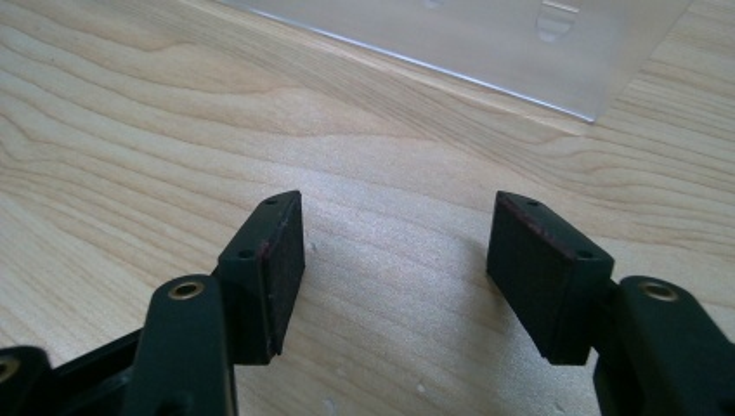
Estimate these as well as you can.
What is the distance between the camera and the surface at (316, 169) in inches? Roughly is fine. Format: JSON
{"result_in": 5}

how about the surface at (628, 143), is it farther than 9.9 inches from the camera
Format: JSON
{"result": false}

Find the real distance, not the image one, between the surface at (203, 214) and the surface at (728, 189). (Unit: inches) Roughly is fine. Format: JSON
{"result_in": 7}

